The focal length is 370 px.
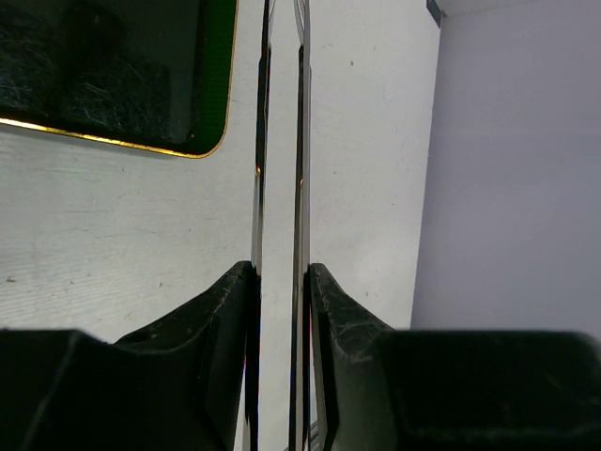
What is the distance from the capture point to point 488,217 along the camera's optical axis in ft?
2.533

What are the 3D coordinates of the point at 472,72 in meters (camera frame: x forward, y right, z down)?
(0.770, 0.378, -0.329)

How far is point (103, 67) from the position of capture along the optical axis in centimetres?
21.3

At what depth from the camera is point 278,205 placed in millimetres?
376

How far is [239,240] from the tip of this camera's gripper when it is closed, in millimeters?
191

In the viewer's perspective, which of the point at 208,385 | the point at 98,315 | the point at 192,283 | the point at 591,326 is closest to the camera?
the point at 208,385

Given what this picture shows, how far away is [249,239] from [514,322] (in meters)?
0.661

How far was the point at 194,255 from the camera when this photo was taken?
29.5 centimetres

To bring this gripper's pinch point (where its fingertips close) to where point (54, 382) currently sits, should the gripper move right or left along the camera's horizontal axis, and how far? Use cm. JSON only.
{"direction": "left", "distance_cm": 1.6}

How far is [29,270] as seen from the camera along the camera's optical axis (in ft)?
0.654

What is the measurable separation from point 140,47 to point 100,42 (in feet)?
0.085

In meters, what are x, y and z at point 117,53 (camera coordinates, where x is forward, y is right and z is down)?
(0.218, -0.105, -0.105)

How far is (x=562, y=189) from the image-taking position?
0.699 meters

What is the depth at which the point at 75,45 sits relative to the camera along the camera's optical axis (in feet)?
0.654

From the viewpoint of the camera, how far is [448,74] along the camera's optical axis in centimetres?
79.7

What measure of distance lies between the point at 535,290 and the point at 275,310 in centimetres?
61.2

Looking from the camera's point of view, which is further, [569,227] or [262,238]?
[569,227]

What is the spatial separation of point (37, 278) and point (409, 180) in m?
0.637

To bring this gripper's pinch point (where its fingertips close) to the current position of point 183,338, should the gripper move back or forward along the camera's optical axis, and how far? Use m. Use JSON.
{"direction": "back", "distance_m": 0.077}

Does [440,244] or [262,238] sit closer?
[262,238]

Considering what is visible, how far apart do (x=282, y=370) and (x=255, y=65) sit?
32.3 centimetres

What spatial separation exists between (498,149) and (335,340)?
82.0cm

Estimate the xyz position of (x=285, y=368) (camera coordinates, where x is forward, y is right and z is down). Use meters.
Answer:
(0.430, -0.009, 0.163)

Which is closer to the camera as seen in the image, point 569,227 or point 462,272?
point 569,227

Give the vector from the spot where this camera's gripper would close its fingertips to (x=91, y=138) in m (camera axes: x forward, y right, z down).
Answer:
(0.046, -0.103, -0.065)

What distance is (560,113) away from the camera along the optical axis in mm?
692

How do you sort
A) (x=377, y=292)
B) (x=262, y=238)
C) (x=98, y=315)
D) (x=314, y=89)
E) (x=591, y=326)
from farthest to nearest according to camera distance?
(x=591, y=326)
(x=377, y=292)
(x=314, y=89)
(x=262, y=238)
(x=98, y=315)
